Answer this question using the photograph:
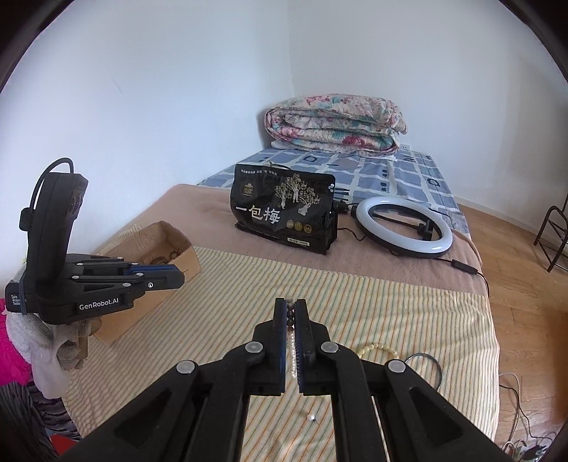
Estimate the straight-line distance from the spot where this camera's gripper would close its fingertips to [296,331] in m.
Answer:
0.035

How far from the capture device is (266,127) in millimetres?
1080

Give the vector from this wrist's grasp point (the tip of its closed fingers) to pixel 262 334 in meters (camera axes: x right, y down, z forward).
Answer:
(-0.011, 0.002, -0.038)

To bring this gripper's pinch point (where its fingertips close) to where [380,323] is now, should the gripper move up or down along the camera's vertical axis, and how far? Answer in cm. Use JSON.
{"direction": "down", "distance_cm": 7.5}

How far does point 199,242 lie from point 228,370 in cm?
45.7

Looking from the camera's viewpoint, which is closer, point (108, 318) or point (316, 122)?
point (108, 318)

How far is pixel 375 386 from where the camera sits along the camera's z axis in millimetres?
62

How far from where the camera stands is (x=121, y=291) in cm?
12.3

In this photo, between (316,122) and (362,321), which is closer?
(362,321)

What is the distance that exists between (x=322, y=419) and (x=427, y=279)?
1.006 feet

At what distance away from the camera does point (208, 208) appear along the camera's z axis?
60.7 cm

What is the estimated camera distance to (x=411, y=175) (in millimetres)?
829

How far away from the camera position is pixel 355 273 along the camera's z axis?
0.380m

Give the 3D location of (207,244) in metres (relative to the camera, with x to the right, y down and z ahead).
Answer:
(-0.176, -0.006, 0.474)

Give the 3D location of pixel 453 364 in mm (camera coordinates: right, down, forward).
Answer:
(239, 167, 209)

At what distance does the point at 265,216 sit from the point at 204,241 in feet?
0.514

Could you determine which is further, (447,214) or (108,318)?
(447,214)

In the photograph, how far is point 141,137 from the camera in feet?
1.782

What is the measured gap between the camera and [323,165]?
2.891ft

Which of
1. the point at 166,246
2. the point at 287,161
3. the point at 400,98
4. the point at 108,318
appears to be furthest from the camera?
the point at 400,98

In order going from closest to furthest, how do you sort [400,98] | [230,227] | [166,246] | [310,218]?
1. [310,218]
2. [166,246]
3. [230,227]
4. [400,98]

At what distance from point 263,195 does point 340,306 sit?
267 mm

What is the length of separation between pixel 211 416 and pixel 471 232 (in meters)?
1.518

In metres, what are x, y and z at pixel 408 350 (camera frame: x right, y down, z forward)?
(0.173, 0.145, 0.247)

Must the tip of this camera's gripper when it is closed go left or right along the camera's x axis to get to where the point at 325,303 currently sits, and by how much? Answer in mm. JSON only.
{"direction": "right", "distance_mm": 61}

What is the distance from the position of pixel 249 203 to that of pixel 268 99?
1017 millimetres

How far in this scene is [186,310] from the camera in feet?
1.075
